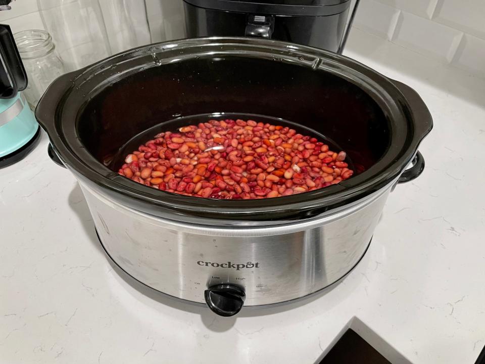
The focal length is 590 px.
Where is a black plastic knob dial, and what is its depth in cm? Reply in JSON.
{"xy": [225, 299], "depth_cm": 61.7}
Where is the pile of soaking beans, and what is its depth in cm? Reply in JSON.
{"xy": [236, 162], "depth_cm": 81.5}
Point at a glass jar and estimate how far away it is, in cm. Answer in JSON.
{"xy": [38, 62], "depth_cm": 91.4}
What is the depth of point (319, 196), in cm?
53.8
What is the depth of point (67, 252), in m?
0.75
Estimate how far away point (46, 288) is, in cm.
70.6
